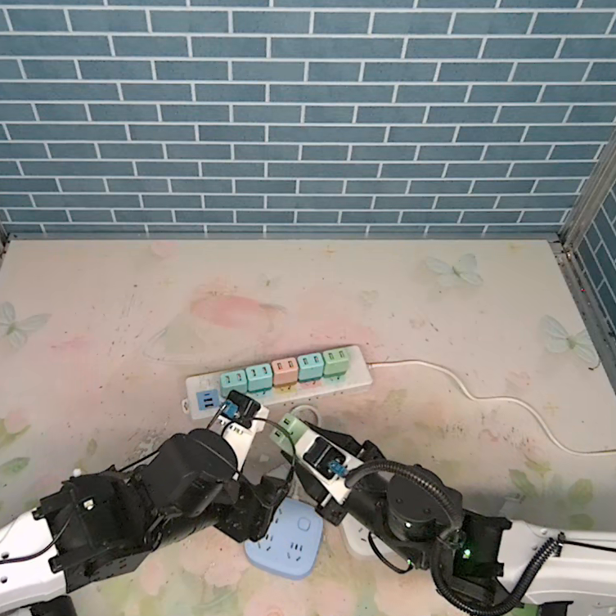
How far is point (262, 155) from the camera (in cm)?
112.0
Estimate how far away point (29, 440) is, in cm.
96.1
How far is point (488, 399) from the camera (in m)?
1.003
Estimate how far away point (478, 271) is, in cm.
119.4
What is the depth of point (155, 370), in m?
1.039
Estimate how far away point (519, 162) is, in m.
1.138
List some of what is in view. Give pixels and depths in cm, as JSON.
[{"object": "pink plug adapter", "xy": [285, 371], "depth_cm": 95.0}, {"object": "green plug adapter", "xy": [335, 362], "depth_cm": 96.6}]
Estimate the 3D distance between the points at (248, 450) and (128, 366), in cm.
45.7
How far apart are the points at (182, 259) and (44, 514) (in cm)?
74.2
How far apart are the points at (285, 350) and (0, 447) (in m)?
0.488
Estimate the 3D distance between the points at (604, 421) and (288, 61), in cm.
78.1
